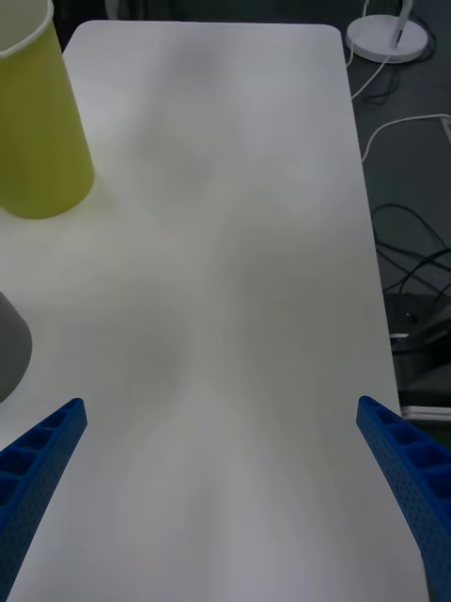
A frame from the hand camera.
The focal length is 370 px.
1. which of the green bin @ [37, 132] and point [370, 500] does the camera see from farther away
The green bin @ [37, 132] is further.
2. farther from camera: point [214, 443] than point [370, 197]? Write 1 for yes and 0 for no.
0
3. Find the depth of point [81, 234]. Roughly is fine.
It's roughly 54 centimetres from the lens.
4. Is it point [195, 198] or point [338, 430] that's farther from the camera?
Point [195, 198], by depth.
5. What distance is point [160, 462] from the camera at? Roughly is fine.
Its depth is about 39 centimetres.
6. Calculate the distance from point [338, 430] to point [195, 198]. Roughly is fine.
Straight line: 39 centimetres.
